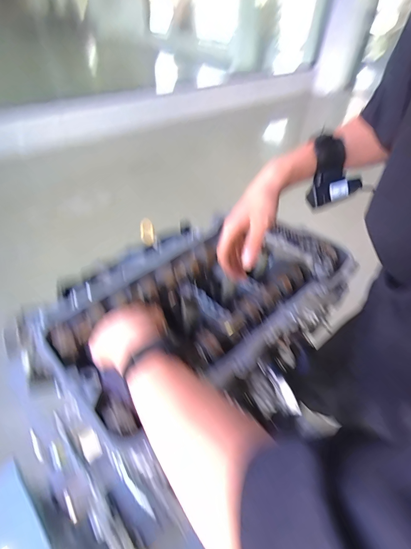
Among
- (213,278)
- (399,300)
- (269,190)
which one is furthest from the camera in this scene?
(213,278)

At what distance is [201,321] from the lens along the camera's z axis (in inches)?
16.44

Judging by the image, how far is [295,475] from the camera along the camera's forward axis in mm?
130

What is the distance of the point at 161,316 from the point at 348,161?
319 millimetres

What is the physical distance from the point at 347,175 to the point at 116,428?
0.42 m

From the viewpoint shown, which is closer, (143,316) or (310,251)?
(143,316)

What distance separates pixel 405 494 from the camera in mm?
103

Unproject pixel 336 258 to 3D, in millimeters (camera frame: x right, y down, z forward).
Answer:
(245, -30, 551)

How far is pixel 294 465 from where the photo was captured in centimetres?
13.3

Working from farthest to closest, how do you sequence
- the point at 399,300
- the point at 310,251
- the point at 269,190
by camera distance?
the point at 310,251 > the point at 269,190 > the point at 399,300

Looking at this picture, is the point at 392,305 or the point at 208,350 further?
the point at 208,350

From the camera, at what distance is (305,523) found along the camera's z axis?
11.5cm

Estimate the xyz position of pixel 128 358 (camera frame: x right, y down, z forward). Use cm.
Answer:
(-6.9, 7.6, 26.5)

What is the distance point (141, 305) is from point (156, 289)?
7.2cm

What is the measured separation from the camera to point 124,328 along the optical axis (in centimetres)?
37.7

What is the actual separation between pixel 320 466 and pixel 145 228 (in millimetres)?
598

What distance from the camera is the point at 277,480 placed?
5.26 inches

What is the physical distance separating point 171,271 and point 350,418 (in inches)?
14.30

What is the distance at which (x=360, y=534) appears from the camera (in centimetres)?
10.1

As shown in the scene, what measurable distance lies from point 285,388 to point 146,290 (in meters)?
0.28

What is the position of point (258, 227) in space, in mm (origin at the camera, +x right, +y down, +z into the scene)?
(67, -60, 375)

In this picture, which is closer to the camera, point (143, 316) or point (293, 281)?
point (143, 316)

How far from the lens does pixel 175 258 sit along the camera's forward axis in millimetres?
531
